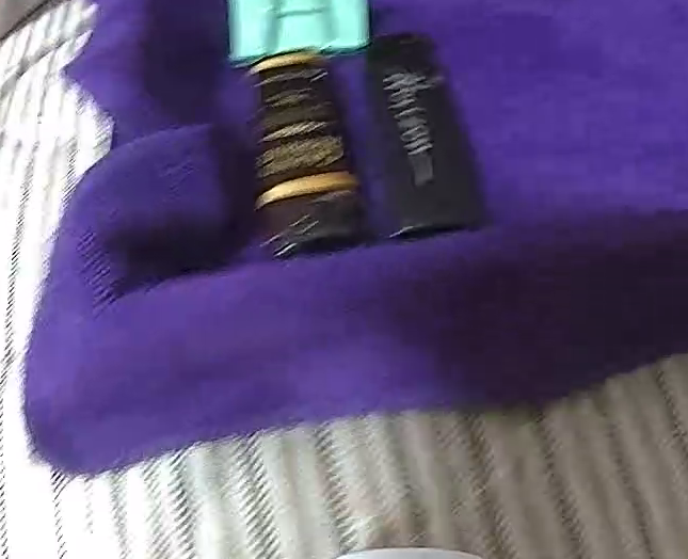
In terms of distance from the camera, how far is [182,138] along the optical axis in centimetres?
15.0

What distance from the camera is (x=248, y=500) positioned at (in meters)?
0.13

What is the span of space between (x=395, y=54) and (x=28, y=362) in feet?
0.43

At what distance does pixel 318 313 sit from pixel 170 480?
53mm

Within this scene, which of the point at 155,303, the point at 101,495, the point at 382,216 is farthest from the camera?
the point at 382,216

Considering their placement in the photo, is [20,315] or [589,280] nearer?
[589,280]

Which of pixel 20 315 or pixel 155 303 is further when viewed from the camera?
pixel 20 315

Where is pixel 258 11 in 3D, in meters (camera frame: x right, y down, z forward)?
(-0.029, -0.090, 0.203)

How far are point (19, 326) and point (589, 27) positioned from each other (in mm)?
208

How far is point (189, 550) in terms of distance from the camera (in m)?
0.13

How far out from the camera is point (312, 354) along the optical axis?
12.5 centimetres

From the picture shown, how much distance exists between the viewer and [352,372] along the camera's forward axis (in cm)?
12.9

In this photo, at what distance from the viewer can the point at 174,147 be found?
0.484 feet

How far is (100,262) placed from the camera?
0.12m

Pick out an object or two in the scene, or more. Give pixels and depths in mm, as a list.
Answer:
- purple towel (525, 146): 178 mm

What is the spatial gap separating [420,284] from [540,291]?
0.90 inches

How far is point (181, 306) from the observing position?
11.6cm

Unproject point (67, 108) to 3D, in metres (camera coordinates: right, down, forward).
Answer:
(-0.100, -0.067, 0.221)
